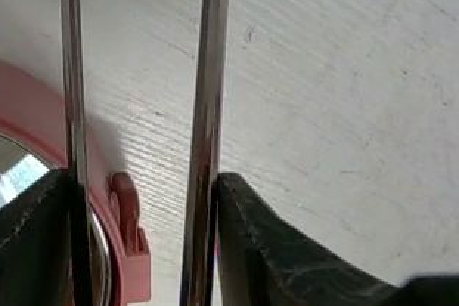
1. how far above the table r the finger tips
103 millimetres
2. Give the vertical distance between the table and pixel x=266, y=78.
0 millimetres
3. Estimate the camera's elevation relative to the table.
236 millimetres
